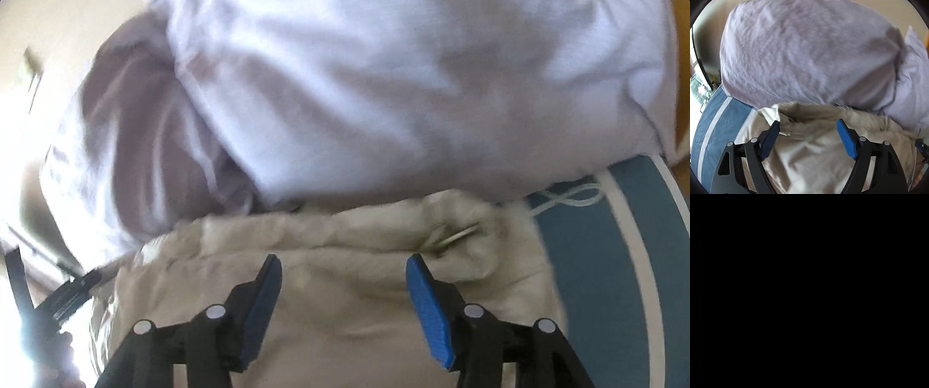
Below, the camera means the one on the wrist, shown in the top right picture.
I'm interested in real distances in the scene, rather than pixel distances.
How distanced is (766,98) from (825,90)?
0.187 meters

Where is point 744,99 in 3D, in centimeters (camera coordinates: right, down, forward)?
(-23.3, 0.4, 27.4)

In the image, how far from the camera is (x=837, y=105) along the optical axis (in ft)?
0.812

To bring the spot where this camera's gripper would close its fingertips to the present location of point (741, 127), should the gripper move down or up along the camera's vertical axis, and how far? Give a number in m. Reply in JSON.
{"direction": "down", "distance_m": 0.057}

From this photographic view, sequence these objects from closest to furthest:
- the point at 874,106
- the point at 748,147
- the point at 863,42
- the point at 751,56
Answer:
the point at 748,147
the point at 863,42
the point at 751,56
the point at 874,106

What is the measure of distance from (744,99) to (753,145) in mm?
283

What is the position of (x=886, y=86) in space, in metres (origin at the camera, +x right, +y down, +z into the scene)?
(0.234, -0.035, 0.205)

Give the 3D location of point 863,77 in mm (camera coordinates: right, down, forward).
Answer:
(135, -51, 198)

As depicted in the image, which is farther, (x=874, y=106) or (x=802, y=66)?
(x=874, y=106)

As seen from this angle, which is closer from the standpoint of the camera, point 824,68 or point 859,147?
point 859,147

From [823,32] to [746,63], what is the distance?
214 mm

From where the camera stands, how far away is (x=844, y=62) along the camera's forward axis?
0.177m

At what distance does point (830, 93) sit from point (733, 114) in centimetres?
32.1

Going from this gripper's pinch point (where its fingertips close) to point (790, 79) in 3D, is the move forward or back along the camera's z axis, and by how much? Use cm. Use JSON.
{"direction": "forward", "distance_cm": 8.1}

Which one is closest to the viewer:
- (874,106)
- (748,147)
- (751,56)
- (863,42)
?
(748,147)

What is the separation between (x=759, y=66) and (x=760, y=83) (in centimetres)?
5.3

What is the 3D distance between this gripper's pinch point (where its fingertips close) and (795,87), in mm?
117

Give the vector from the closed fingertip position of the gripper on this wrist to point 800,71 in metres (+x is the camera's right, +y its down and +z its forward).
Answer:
(-0.019, -0.092, 0.067)

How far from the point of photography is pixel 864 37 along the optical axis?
5.45 inches

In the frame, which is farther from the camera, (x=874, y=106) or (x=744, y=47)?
(x=874, y=106)

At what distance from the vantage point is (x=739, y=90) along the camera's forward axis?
0.848 ft

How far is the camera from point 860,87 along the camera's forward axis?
21.5 cm

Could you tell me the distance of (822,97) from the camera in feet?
0.753

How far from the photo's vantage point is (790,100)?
263 mm

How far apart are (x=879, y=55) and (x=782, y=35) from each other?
0.755 ft

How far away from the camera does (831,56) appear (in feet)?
0.568

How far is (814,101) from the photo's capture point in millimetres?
246
